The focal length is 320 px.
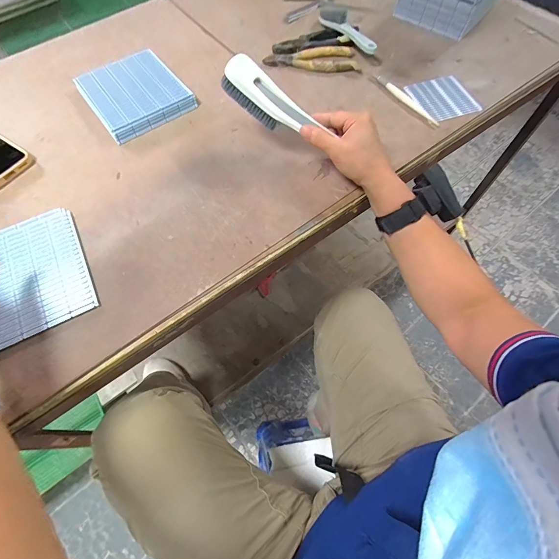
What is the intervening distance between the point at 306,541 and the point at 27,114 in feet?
2.484

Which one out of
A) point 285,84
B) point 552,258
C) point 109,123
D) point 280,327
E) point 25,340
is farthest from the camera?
point 552,258

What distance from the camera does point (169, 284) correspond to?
1.233 ft

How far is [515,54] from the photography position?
566 millimetres

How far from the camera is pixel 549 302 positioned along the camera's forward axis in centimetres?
116.2

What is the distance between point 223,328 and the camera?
90.1 cm

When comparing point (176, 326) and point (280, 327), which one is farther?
point (280, 327)

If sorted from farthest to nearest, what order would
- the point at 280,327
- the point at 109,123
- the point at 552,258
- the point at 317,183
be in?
the point at 552,258
the point at 280,327
the point at 109,123
the point at 317,183

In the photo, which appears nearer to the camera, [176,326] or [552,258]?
[176,326]

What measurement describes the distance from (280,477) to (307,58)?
2.448ft

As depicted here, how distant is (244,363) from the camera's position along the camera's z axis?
0.838 meters

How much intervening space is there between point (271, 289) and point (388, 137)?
541 mm

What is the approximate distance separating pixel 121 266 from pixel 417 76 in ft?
1.850

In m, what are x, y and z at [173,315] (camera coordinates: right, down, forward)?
(-0.121, 0.041, 0.363)

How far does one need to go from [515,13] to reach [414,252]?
622mm

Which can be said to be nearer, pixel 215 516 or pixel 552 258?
pixel 215 516

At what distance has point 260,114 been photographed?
16.15 inches

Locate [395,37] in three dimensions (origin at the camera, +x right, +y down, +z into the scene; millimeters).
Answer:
(207, -434, 567)

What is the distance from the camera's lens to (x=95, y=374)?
1.109 ft

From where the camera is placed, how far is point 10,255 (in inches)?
15.26

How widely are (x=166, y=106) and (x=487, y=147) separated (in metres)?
1.554

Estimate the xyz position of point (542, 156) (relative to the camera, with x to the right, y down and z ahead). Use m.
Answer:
(1.220, -0.573, 1.469)

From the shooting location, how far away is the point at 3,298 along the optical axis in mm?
364
